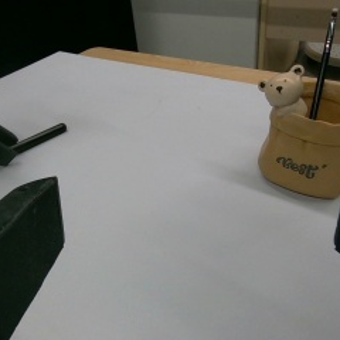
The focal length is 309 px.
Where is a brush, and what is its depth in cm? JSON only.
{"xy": [23, 145], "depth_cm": 37.9}
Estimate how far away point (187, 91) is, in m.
0.454
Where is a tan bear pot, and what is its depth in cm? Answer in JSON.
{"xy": [316, 145], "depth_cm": 23.2}
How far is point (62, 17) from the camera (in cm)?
130.7
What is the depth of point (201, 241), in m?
0.246
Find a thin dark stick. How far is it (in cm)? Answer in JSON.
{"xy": [319, 84], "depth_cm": 25.9}
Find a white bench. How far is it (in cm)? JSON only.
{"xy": [155, 192], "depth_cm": 29.7}
